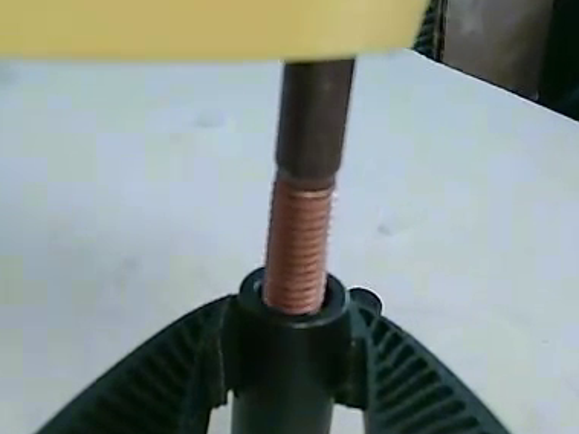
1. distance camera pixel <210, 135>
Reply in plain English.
It's about 39.8 cm away.
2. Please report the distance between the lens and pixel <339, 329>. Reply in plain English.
11.8 cm or so.
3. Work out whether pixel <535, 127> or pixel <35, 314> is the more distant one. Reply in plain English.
Pixel <535, 127> lies farther out.
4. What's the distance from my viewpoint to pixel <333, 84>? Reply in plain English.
About 9.8 cm.
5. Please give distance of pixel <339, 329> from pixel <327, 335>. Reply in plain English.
roughly 0.3 cm
